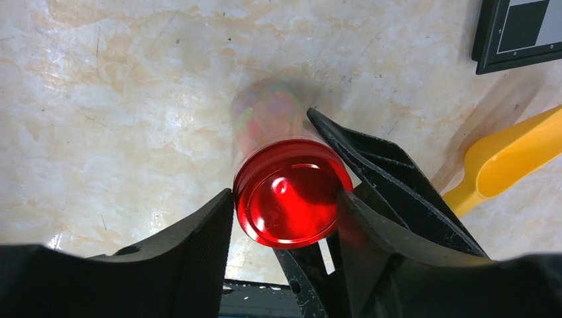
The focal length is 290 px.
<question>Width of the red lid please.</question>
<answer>5.9 cm</answer>
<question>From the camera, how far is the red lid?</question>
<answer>13.8 cm</answer>
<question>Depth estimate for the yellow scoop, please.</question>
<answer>28.2 cm</answer>
